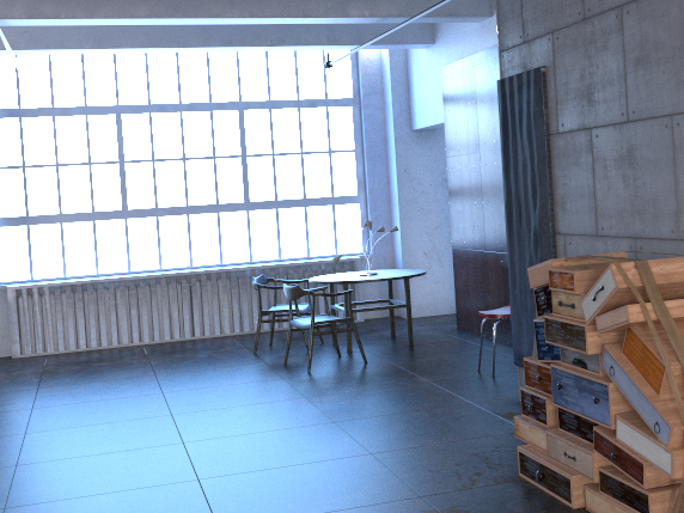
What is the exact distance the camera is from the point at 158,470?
7.08 m

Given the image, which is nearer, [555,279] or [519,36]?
[555,279]

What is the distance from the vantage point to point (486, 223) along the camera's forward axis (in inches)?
453

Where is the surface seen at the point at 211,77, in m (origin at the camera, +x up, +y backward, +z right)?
(2.33, -13.95, -1.68)

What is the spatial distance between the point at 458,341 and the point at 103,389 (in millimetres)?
3752

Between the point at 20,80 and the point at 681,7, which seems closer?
the point at 681,7

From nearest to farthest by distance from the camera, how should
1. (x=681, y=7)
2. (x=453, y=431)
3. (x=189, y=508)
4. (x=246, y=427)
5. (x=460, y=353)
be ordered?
(x=681, y=7)
(x=189, y=508)
(x=453, y=431)
(x=246, y=427)
(x=460, y=353)

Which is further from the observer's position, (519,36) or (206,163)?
(206,163)

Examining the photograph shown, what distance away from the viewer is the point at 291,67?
558 inches

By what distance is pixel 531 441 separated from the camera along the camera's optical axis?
614 cm

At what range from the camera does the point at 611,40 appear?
6270mm

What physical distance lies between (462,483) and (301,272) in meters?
8.03

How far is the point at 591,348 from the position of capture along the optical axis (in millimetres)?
5197

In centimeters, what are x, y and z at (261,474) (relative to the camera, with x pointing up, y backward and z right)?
(-135, -675, -49)

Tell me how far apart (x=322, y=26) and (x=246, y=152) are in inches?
90.7

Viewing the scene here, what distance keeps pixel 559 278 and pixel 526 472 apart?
1.27 m

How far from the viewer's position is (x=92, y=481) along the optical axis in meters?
6.97

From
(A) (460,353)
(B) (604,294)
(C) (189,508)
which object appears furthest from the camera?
(A) (460,353)

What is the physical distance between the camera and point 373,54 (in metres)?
14.3

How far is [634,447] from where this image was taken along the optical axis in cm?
489

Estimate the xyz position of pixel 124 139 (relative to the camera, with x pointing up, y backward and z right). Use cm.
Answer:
(149, -1375, -272)

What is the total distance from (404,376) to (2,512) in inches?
166

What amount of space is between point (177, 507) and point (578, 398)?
236 centimetres
